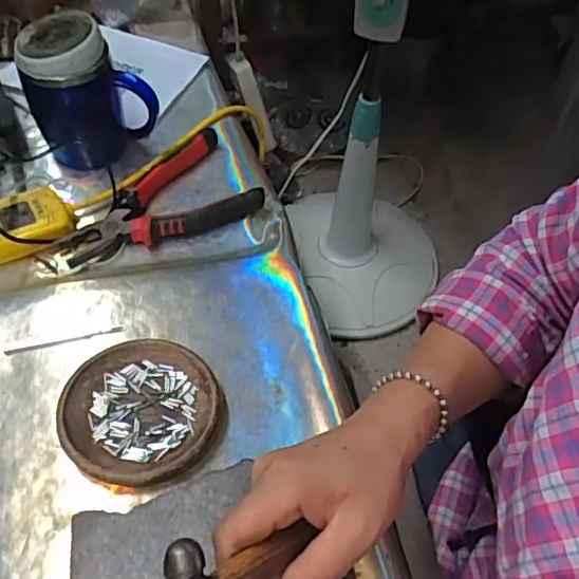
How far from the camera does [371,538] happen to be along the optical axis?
307 millimetres

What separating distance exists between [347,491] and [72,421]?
0.750 feet

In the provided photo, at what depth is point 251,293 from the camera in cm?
52.4

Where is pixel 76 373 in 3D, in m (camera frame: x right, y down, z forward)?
(-0.164, 0.065, 0.459)

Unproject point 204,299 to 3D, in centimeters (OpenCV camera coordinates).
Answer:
(-7.3, 0.9, 51.5)

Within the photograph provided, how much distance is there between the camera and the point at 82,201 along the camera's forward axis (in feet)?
1.926

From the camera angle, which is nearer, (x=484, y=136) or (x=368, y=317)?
(x=368, y=317)

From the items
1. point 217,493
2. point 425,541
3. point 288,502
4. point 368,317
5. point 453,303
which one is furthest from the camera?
point 368,317

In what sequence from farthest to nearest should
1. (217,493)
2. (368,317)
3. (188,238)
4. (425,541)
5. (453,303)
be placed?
1. (368,317)
2. (188,238)
3. (425,541)
4. (453,303)
5. (217,493)

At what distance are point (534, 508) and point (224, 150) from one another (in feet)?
1.572

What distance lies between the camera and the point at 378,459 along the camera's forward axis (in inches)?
12.75

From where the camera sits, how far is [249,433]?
1.485 ft

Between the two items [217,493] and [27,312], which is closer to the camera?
[217,493]

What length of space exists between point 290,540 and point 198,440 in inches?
5.47

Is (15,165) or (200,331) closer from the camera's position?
(200,331)

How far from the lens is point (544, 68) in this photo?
140.1 cm

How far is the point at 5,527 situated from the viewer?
1.326 ft

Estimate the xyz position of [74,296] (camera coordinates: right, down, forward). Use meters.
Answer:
(-0.184, 0.006, 0.513)

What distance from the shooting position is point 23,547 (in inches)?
15.68

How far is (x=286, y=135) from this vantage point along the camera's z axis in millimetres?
1354

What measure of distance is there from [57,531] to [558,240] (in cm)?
39.1

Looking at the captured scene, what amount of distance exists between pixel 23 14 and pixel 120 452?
63.8 centimetres

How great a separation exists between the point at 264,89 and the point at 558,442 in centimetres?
129.9
